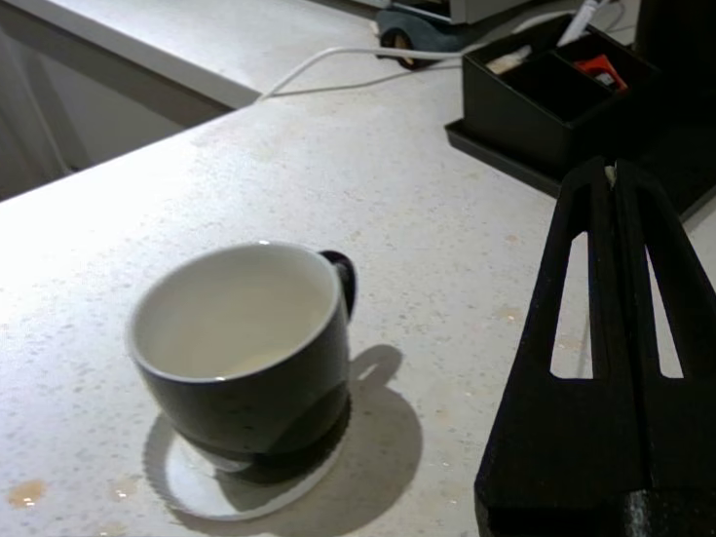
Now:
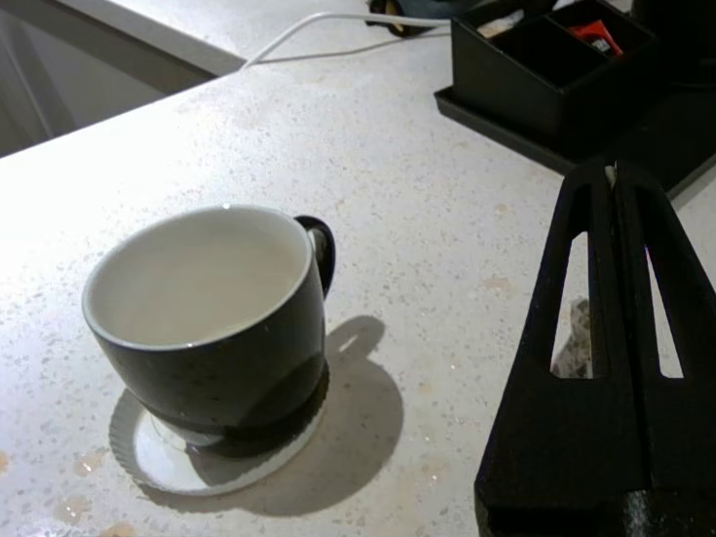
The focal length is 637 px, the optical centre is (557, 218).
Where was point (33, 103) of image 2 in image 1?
[48, 136]
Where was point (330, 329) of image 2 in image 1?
[352, 359]
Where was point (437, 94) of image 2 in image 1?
[448, 126]
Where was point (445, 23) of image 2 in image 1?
[454, 57]
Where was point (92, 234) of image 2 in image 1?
[118, 266]
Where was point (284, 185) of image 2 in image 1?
[302, 217]
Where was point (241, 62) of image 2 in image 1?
[256, 96]
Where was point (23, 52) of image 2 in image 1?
[38, 82]
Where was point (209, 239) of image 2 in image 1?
[240, 274]
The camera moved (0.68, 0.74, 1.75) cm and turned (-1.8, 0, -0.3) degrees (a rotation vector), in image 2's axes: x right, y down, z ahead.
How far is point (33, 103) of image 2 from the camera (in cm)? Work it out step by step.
In image 1: (48, 136)
Lens distortion: too large to triangulate
Estimated depth ≈ 117.9 cm
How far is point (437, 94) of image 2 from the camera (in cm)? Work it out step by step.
In image 1: (448, 126)
Lens distortion: small
Without the rotation = (448, 126) rotated by (1.8, 0, 0.3) degrees = (448, 105)
Disparity in x = 448 - 437 = 11 px
Pixels from centre = 448 - 557 = -109 px
Depth = (focal length * move right - pixels from centre * move ahead) / disparity = (637 * 0.68 - (-109) * 1.75) / 11 = (433.16 - (-190.75)) / 11 = 623.91 / 11 = 56.7 cm
